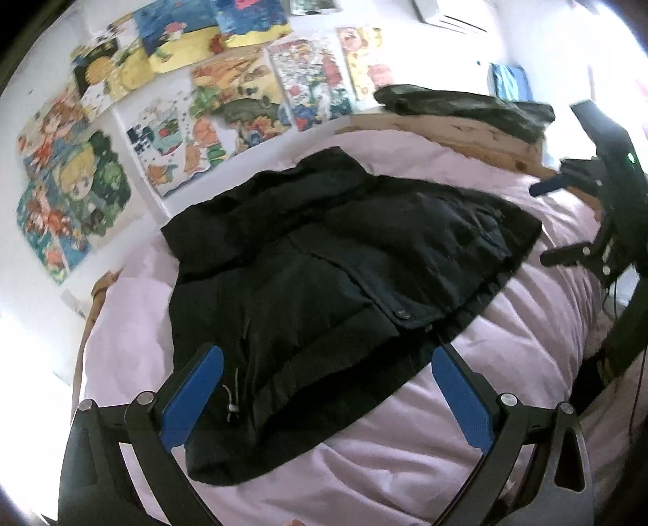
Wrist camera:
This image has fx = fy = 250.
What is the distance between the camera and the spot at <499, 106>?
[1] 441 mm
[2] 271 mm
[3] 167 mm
1
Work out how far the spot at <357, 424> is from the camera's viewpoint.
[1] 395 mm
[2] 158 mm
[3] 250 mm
2
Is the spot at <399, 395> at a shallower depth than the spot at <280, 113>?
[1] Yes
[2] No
1
